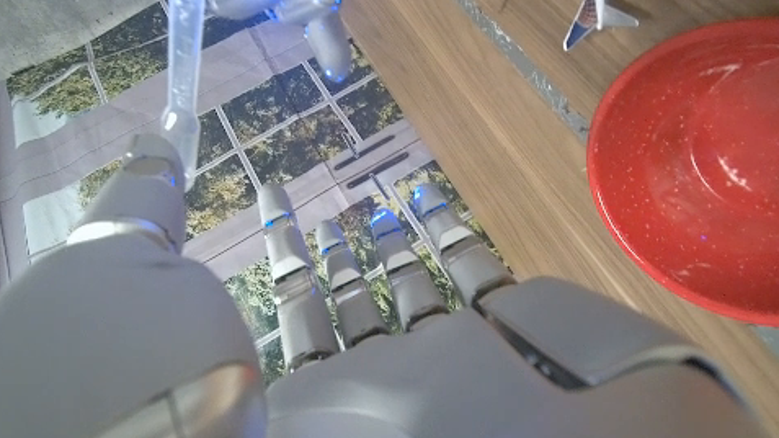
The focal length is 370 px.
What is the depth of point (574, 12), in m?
0.294
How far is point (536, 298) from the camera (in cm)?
8.0
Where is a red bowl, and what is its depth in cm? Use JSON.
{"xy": [738, 136], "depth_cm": 22.8}
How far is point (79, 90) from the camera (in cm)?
77.9
